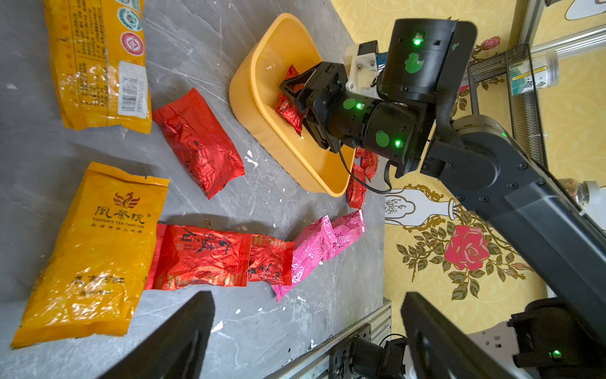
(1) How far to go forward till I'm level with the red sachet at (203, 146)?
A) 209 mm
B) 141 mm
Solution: B
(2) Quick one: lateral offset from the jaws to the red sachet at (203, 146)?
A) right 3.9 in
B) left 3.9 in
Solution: B
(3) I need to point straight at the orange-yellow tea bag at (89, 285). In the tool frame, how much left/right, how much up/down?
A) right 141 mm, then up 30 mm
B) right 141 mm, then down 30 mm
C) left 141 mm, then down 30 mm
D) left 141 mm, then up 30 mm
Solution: C
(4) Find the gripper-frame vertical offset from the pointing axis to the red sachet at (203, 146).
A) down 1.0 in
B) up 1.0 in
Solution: B
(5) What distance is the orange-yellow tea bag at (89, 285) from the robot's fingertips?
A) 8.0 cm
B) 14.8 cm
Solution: B
